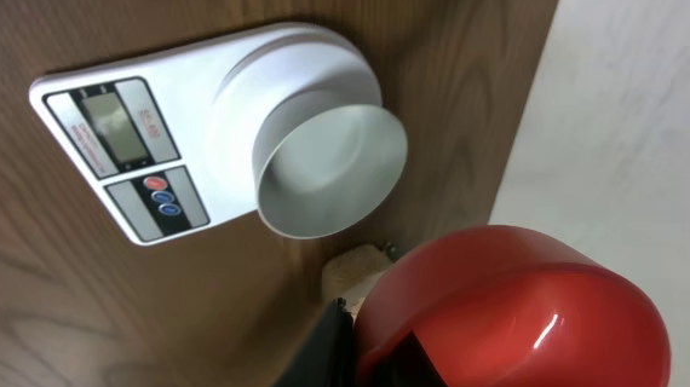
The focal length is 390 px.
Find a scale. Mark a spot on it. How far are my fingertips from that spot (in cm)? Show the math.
Where the fingertips would meet: at (361, 326), depth ≈ 9.5 cm
Scale: at (233, 125), depth ≈ 26.9 cm
Forward = object depth - fingertip depth = 26.9 - 9.5 = 17.4 cm
Right of the fingertips ≈ -8.9 cm
Down from the fingertips ≈ -7.6 cm
Total distance = √(forward² + right² + down²) = √(17.4² + (-8.9)² + (-7.6)²) = 21.0 cm
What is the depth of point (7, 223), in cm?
27.0
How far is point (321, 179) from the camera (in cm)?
34.1
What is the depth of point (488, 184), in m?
0.591
